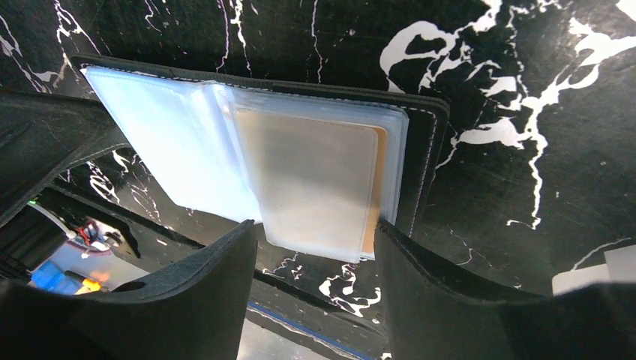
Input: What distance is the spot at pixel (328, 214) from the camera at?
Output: It's 15 cm away.
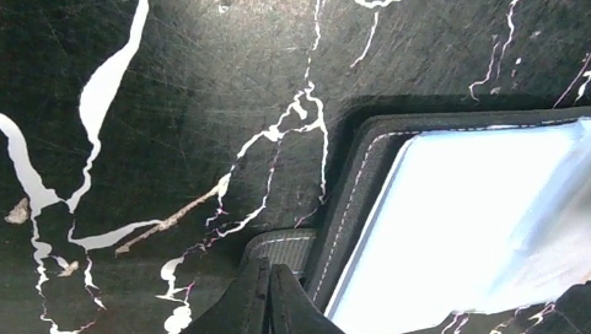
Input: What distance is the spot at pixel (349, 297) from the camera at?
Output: It's 18 cm away.
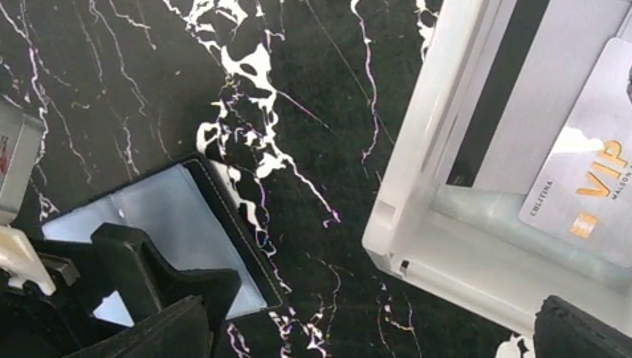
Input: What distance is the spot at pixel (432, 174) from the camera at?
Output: It's 23 cm away.
